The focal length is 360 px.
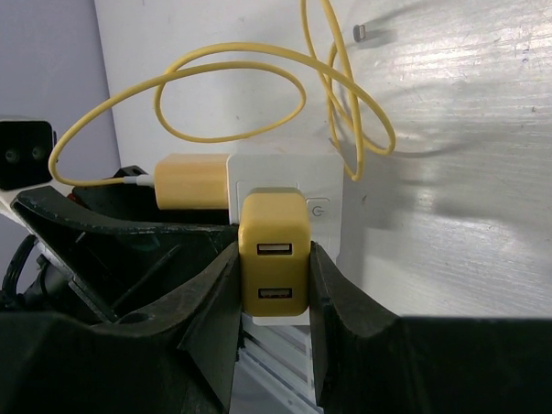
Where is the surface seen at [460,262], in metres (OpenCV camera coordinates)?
(0.093, 0.028, 0.177)

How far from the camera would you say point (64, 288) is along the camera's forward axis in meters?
0.227

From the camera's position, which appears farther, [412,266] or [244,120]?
[244,120]

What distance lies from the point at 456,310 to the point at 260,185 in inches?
4.79

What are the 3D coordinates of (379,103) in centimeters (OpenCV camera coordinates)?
(5.8, -5.7, 19.8)

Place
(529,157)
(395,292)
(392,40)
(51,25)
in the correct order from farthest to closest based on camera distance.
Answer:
(51,25), (395,292), (392,40), (529,157)

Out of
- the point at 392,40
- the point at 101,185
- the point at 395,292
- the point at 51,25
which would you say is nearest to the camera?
the point at 392,40

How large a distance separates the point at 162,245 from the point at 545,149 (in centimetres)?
18.2

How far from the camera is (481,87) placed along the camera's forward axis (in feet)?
0.507

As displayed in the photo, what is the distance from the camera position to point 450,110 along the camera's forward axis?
167 mm

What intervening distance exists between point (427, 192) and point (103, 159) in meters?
0.607

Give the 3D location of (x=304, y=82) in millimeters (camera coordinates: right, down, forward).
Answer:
(19, -83, 242)

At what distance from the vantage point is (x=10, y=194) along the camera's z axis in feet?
0.712

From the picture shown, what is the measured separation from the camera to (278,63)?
0.259 metres

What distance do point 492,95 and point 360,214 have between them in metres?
0.099

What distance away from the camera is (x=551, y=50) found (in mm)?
132

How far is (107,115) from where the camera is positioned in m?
0.642

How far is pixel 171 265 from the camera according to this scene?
0.194 meters

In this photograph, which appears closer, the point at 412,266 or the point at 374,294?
the point at 412,266

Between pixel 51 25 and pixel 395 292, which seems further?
pixel 51 25

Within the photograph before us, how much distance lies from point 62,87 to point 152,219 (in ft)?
1.550

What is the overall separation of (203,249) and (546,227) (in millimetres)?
157

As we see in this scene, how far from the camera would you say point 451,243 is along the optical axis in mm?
179
